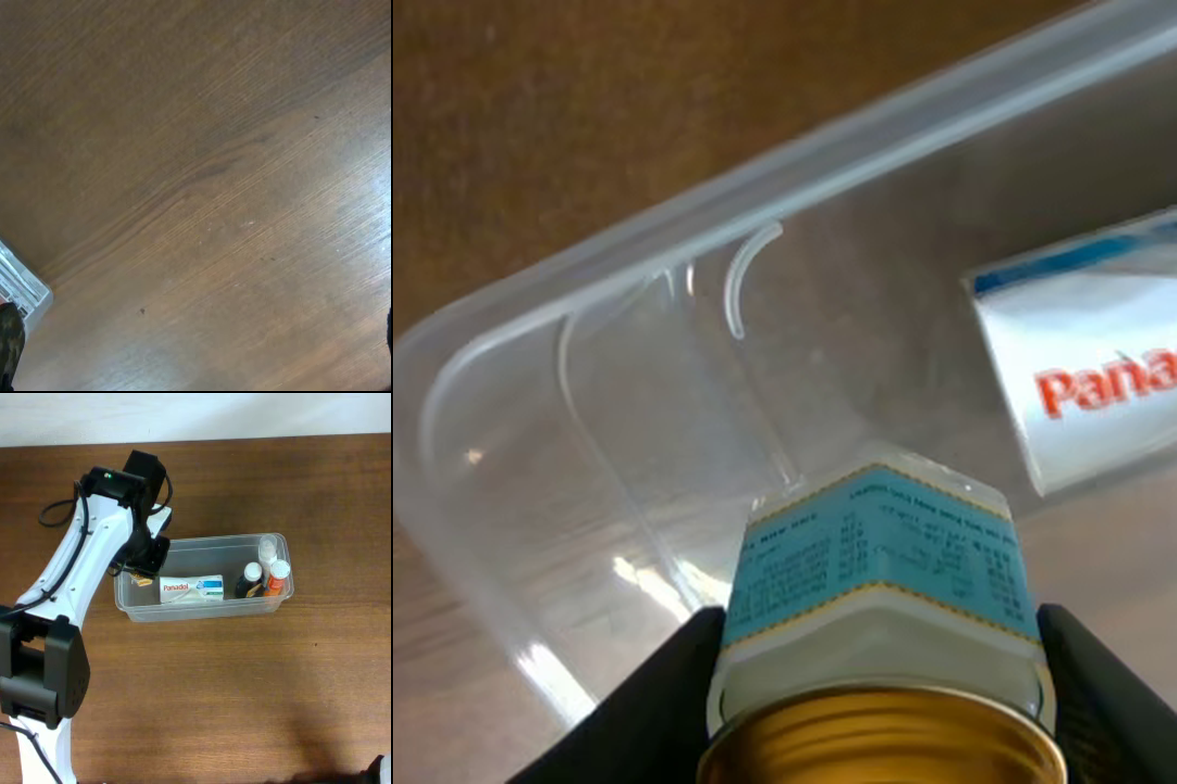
<question>does the camera sit more than 30 millimeters from the gold-capped bottle @ column 877, row 578
1: Yes
2: No</question>
<answer>1</answer>
<question>does the camera sit more than 200 millimeters from the point at column 1021, row 624
1: Yes
2: No</question>
<answer>2</answer>
<question>does the camera sit more than 97 millimeters from the point at column 840, row 606
1: No
2: Yes</question>
<answer>1</answer>
<question>does the camera sit more than 80 millimeters from the point at column 921, row 197
1: No
2: Yes</question>
<answer>2</answer>
<question>does the camera sit more than 30 millimeters from the point at column 670, row 676
1: No
2: Yes</question>
<answer>2</answer>
<question>does the camera sit more than 200 millimeters from the point at column 1003, row 704
1: Yes
2: No</question>
<answer>2</answer>
